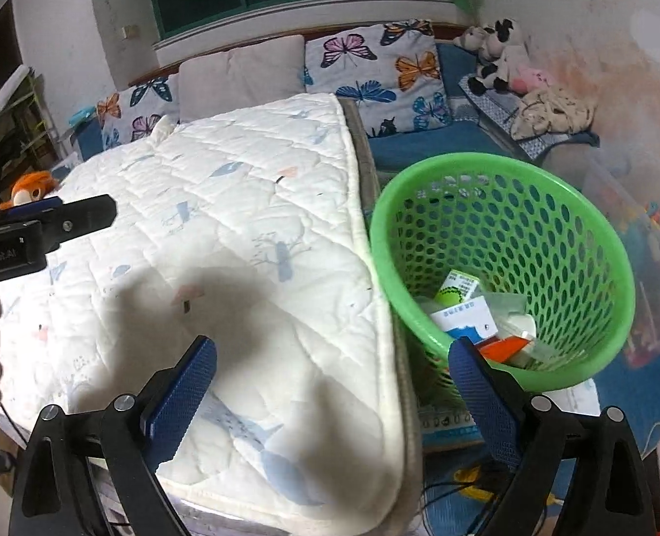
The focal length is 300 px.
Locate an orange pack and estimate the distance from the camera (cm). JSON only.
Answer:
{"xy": [502, 349], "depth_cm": 22.3}

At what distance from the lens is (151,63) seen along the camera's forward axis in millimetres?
1466

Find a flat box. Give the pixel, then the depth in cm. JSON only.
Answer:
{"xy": [448, 425], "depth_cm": 34.6}

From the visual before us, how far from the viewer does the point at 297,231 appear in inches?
10.37

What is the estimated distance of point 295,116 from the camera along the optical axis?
1.586ft

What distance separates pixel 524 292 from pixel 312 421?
1.179 ft

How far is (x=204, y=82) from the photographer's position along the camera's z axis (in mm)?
1028

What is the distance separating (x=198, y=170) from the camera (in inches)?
15.42

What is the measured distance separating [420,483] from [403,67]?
49.23 inches

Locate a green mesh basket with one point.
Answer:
[527,233]

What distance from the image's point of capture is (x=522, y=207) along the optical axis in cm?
31.7

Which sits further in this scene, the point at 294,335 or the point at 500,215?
the point at 500,215

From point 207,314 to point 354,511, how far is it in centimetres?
16.8

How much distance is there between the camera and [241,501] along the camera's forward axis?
0.415 feet

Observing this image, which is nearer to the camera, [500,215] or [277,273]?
[277,273]

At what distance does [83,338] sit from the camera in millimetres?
208

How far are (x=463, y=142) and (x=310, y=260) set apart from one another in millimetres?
1039

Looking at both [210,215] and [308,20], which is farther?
[308,20]

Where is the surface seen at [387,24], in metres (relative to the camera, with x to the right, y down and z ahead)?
(0.231, -0.972, 0.908)

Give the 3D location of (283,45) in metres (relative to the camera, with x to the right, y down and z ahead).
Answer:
(-0.189, -0.877, 0.954)
